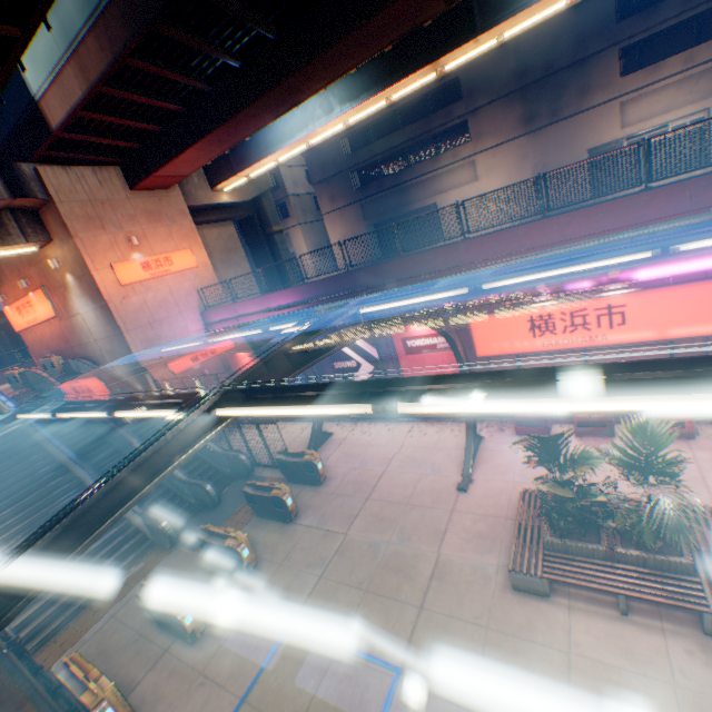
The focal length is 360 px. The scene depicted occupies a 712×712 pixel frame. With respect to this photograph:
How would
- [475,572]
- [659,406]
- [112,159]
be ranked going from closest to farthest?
[659,406]
[475,572]
[112,159]

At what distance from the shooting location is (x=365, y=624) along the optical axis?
830 centimetres

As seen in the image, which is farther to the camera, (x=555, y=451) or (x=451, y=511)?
(x=451, y=511)

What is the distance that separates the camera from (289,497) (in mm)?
12062

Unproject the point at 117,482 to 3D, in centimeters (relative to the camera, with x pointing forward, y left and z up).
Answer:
(322, 216, -114)

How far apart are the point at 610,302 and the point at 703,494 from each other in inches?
215

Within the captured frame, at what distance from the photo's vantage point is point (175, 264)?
19.4 meters

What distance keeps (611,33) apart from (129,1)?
91.8 feet

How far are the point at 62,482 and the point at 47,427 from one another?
2629 mm

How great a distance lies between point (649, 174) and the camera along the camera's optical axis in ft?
32.2

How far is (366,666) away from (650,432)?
752 centimetres

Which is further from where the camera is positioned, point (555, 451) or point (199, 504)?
point (199, 504)

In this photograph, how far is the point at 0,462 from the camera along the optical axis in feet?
47.5

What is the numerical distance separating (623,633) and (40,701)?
44.9ft

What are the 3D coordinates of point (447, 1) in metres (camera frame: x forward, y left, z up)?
(10.53, -2.72, 10.48)

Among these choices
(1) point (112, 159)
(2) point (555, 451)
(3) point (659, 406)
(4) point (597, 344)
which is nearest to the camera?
(3) point (659, 406)

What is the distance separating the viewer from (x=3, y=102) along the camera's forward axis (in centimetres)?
1420

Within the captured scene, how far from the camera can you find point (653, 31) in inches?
857

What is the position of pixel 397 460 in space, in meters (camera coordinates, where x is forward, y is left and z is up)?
(13.85, -1.62, -4.05)

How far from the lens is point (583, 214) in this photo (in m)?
10.4

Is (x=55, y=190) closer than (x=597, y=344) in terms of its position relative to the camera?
No

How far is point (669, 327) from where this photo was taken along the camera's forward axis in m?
10.3

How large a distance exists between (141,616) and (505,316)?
1474 centimetres
